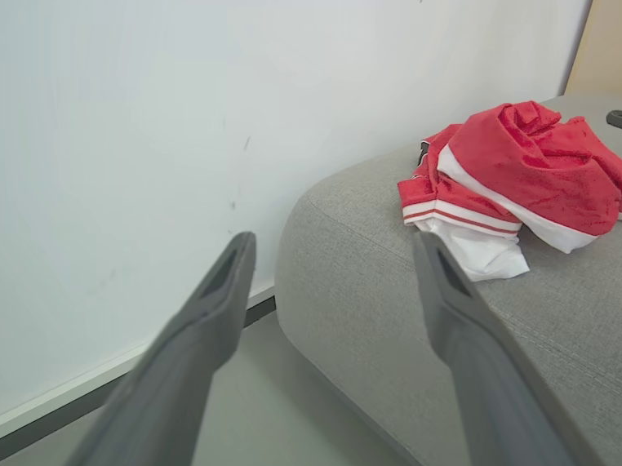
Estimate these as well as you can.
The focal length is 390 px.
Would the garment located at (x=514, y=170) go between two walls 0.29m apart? yes
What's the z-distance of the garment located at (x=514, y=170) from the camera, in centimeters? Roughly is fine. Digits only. 34
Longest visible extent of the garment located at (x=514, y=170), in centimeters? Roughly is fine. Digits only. 20
